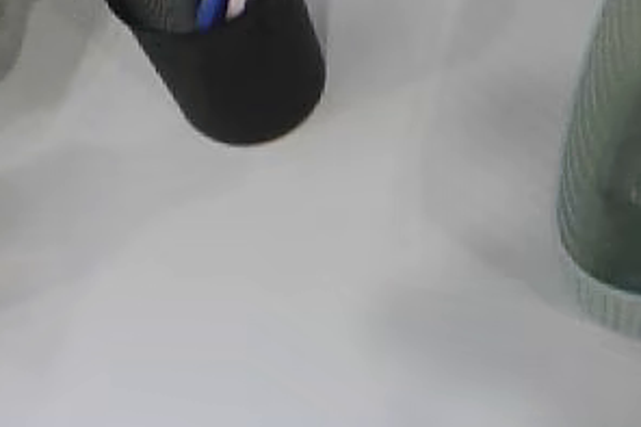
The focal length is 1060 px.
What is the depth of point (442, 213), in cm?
51.8
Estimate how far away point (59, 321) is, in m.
0.529
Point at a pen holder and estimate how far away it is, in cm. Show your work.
Pixel: (247, 76)
Endpoints: (147, 52), (303, 1)
Size in the image = sqrt((303 - 147)^2 + (52 - 1)^2) = 164 px
Real size: about 7.3 cm
Distance = focal length * real size / size in the image = 1060 * 7.3 / 164 = 47.2 cm
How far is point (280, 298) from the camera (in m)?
0.517
